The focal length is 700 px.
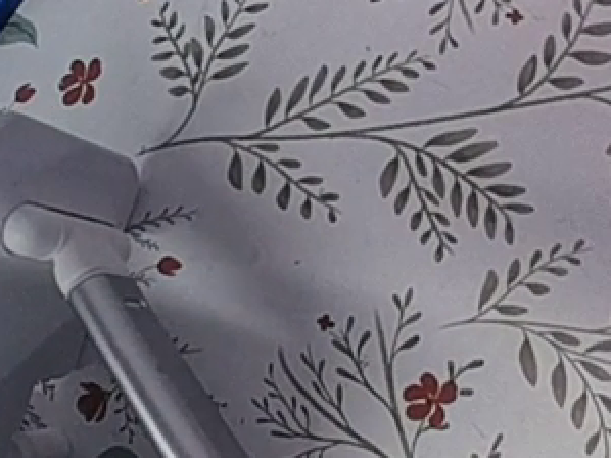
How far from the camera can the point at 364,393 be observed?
0.170m

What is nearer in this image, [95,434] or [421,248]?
[421,248]

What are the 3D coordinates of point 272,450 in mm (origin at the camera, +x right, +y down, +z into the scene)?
(-7, 57, 175)

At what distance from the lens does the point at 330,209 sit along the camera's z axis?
0.588 ft

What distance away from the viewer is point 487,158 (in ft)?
0.553

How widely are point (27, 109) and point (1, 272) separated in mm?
86

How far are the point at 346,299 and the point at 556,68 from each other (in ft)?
0.259

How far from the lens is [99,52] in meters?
0.209

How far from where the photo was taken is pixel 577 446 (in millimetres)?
152

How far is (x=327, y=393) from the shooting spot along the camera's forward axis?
17.3cm

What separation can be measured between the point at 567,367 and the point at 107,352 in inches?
4.17

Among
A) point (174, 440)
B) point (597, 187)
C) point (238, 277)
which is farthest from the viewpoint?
point (238, 277)

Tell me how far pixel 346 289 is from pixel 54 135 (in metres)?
0.081

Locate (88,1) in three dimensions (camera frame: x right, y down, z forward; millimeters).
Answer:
(-70, -76, 214)

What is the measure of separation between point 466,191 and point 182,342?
0.085 m

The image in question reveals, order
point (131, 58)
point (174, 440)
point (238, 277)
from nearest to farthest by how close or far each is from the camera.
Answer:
point (174, 440)
point (238, 277)
point (131, 58)

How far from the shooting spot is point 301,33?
0.188m

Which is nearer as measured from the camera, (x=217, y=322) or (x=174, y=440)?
(x=174, y=440)

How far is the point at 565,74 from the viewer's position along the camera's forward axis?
0.165 metres

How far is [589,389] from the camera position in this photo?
15.3 centimetres

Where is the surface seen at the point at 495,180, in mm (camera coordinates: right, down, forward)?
(47, -11, 167)

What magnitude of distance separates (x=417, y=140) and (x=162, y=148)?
73 millimetres
